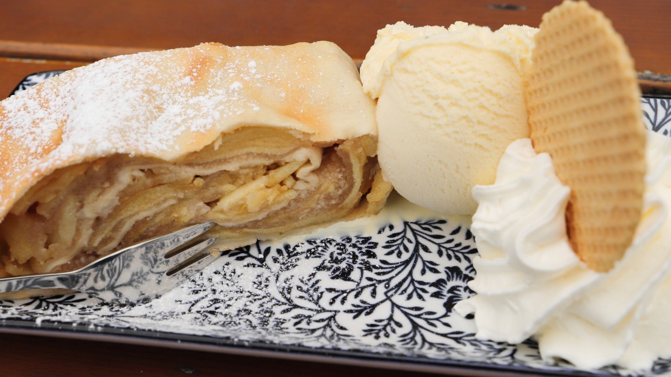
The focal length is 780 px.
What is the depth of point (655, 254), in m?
0.20
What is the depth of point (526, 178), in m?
0.21
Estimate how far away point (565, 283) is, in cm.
20.6
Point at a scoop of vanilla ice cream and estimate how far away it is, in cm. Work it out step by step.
Position in the image: (447, 106)
Endpoints: (425, 207), (464, 23)
Apparent span = √((464 - 425)² + (207 - 23)²) = 188 px
Physical span ≈ 5.6 cm
Depth = focal length · physical span / apparent span = 780 · 5.6 / 188 = 23.2 cm
